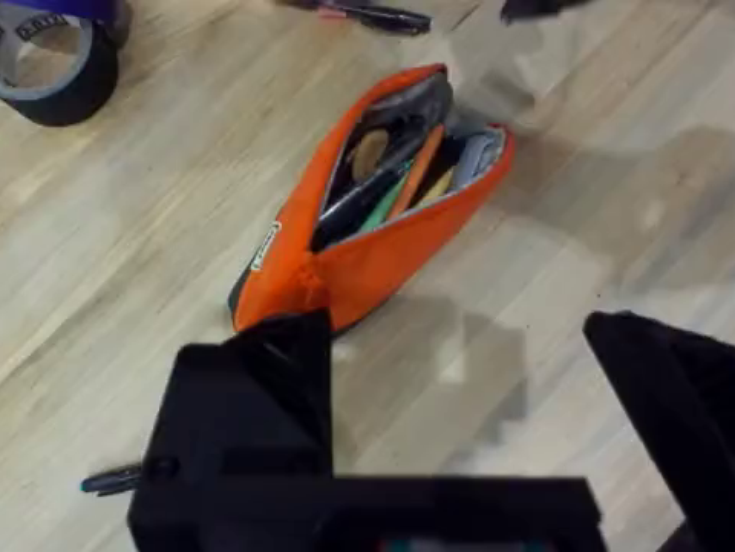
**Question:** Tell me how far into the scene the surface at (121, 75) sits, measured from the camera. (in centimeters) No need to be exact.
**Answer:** ~43 cm

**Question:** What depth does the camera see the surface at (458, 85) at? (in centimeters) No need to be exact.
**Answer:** ~45 cm

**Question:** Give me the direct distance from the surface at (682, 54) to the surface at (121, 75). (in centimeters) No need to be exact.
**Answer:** ~45 cm

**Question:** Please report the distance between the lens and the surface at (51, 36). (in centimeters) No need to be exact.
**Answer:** ~43 cm

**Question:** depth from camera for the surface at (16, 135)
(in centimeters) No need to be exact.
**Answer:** ~42 cm

